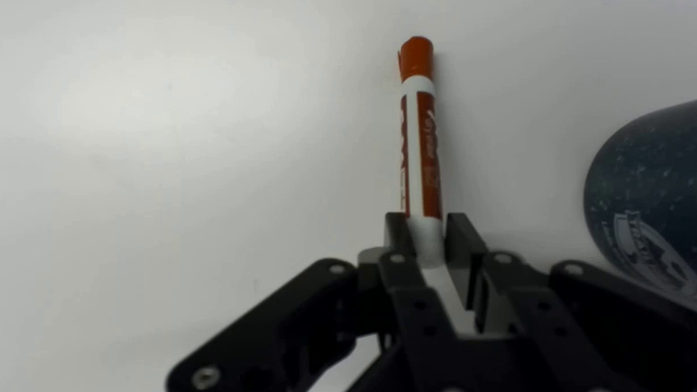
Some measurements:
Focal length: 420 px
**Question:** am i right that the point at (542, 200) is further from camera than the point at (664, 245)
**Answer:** yes

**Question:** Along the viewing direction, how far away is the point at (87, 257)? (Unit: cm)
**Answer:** about 23.2cm

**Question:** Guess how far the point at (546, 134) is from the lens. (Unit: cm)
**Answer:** about 22.5cm

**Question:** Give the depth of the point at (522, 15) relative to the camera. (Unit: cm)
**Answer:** about 22.4cm

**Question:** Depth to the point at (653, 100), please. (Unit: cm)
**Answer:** about 22.3cm

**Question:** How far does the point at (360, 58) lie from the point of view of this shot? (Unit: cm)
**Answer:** about 22.7cm

